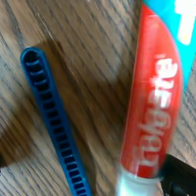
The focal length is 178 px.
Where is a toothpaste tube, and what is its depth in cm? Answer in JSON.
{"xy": [157, 103], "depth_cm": 7.7}
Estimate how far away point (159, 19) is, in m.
0.071
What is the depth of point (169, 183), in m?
0.084
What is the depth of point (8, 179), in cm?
10.1
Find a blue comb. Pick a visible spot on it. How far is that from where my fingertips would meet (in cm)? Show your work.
Where the fingertips would meet: pixel (76, 161), depth ≈ 9.5 cm
Blue comb: pixel (53, 128), depth ≈ 8.3 cm
Forward = object depth − fingertip depth = 8.3 − 9.5 = -1.2 cm
Right of the fingertips ≈ -1.1 cm
Down from the fingertips ≈ -2.0 cm
Straight-line distance = √(forward² + right² + down²) = √((-1.2)² + (-1.1)² + (-2.0)²) = 2.6 cm
